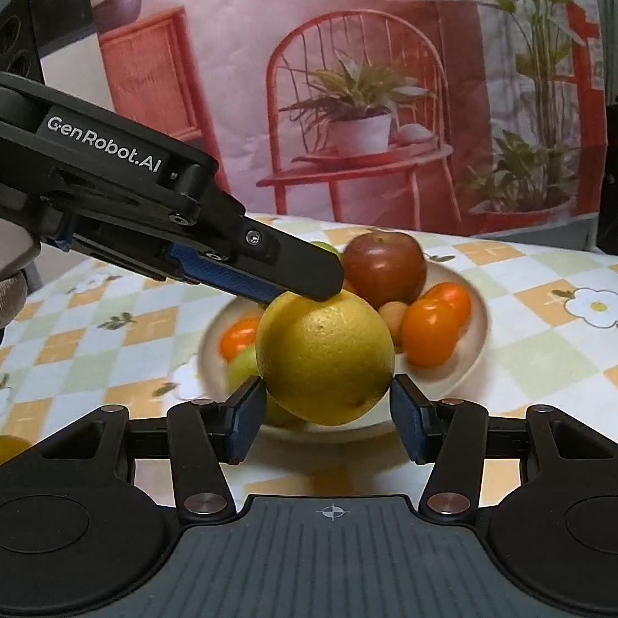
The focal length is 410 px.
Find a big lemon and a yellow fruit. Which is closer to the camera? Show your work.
Big lemon: pixel (326, 357), depth ≈ 12.8 cm
Yellow fruit: pixel (10, 446), depth ≈ 17.3 cm
Comparison: 12.8 < 17.3
Closer to the camera: big lemon
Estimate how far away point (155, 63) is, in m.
0.731
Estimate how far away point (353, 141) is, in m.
0.882
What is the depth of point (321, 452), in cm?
21.0
